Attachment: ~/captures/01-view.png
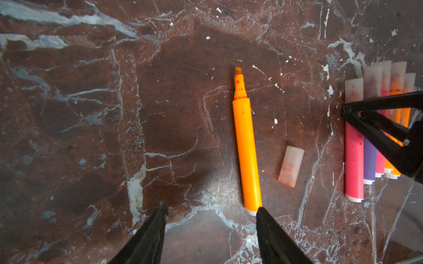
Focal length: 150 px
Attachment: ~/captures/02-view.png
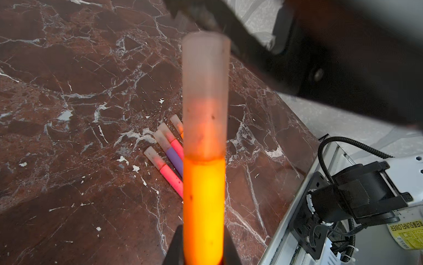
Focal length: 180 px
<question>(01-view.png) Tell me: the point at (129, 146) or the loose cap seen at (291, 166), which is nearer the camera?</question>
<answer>The point at (129, 146) is closest.</answer>
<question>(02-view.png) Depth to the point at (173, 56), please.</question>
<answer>45.9 centimeters, roughly.</answer>
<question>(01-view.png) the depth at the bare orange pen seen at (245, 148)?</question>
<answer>12.7 centimeters.</answer>
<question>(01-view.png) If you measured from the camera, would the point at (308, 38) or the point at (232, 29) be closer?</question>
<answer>The point at (232, 29), by the look of it.</answer>
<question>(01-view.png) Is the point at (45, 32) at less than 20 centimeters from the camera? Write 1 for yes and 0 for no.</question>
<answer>1</answer>
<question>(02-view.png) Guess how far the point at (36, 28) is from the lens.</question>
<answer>I'd estimate 30.8 centimeters.</answer>
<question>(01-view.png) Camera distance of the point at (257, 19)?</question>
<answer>Around 14.1 centimeters.</answer>
